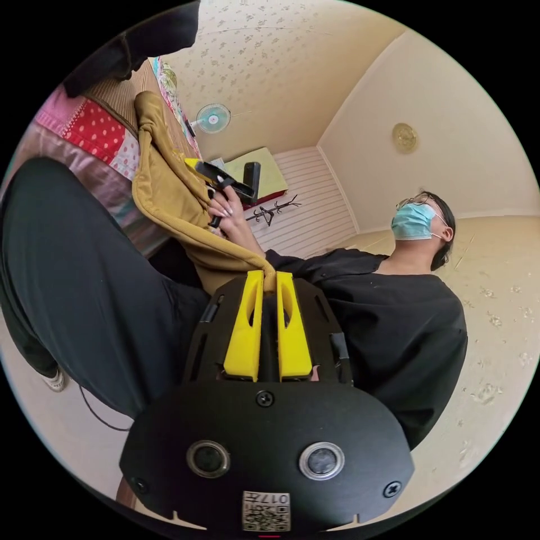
the spot at pixel (x=368, y=179)-the spot at pixel (x=298, y=157) closer to camera	the spot at pixel (x=368, y=179)
distant one of the spot at pixel (x=294, y=193), the spot at pixel (x=241, y=143)	the spot at pixel (x=294, y=193)
the spot at pixel (x=282, y=134) distance from lens	2.22 m
